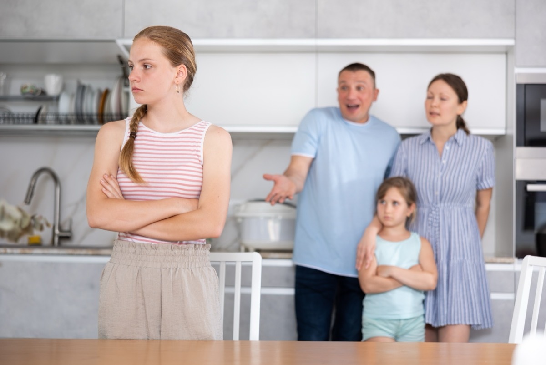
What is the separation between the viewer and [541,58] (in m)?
2.48

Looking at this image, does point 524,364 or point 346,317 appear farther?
point 346,317

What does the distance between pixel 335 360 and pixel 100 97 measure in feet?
7.82

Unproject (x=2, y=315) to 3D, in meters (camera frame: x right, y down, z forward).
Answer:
(-1.15, 0.57, 2.43)

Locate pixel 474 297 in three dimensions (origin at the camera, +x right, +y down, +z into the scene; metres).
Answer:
(0.73, 0.42, 2.08)

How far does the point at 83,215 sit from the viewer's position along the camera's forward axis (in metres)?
2.98

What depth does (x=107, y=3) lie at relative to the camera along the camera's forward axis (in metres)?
2.61

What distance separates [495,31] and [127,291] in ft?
6.85

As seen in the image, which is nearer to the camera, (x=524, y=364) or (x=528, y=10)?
(x=524, y=364)

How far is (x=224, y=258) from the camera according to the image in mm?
1311

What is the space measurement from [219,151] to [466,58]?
186 centimetres

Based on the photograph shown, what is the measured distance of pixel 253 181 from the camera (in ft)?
9.74

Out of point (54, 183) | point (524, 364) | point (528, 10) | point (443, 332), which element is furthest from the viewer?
point (54, 183)

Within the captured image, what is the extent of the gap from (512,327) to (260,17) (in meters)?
1.77

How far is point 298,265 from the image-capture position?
7.44 feet

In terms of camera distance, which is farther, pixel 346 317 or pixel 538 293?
pixel 346 317

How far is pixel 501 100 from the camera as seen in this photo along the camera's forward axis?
8.52 feet

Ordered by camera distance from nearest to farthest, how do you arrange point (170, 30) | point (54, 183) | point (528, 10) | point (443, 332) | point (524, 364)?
point (524, 364) < point (170, 30) < point (443, 332) < point (528, 10) < point (54, 183)

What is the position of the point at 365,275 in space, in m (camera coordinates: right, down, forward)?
(0.33, 0.33, 2.04)

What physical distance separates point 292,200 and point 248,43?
83cm

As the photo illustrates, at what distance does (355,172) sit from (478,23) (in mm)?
917

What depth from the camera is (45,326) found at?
7.92ft

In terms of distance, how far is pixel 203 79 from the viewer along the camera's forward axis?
8.83 ft
